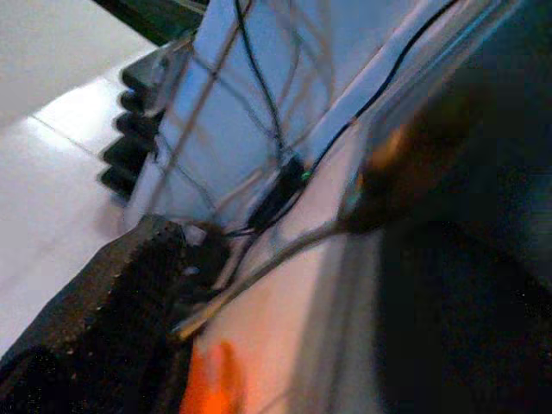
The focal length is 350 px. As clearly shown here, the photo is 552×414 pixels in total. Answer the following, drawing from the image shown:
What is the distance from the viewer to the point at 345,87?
1.455ft

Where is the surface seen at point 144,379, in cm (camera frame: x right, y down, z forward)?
(-2.7, 3.7, 7.2)

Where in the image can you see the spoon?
(285, 249)

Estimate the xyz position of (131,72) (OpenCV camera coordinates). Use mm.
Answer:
(-244, -219, 598)

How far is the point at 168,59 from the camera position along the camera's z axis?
1.475 ft

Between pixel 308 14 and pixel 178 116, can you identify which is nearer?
pixel 308 14

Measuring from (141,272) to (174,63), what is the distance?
1.460 ft

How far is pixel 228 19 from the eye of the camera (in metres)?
0.425

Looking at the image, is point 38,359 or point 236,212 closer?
point 38,359

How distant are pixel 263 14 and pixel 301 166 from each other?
207 mm

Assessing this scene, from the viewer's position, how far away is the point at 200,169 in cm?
62.1

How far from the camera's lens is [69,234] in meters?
0.810

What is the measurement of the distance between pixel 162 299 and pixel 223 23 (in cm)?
42.6

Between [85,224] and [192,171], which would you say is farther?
[85,224]

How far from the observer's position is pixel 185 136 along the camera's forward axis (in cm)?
57.3

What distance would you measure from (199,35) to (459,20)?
29.9 cm

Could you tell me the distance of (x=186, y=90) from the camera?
50.5cm

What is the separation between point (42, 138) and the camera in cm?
89.5
